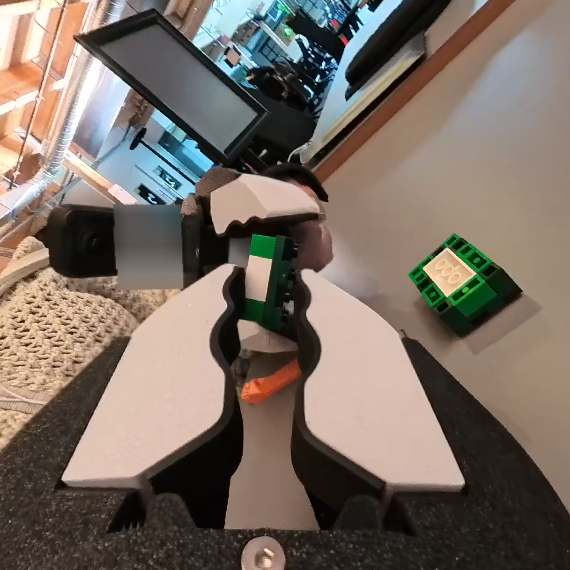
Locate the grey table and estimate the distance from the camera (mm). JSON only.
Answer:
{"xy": [548, 143], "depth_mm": 221}

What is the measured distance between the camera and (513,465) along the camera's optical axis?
66 millimetres

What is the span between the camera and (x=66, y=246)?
218 millimetres

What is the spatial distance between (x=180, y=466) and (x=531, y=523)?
56mm

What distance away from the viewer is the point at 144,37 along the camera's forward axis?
2.343ft

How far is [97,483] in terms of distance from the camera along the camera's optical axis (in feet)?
0.20

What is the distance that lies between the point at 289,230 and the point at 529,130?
15.7cm

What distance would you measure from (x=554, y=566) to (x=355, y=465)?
2.9 centimetres

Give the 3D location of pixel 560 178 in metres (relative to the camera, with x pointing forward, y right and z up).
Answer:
(0.196, 0.135, 0.052)

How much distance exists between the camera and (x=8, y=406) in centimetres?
21.1

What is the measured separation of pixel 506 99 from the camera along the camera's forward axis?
289 mm

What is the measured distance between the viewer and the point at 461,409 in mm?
77

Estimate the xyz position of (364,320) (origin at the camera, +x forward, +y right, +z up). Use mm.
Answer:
(100, 20, -10)

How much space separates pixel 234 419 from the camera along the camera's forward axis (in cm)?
7.5

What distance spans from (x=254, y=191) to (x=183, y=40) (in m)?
0.79
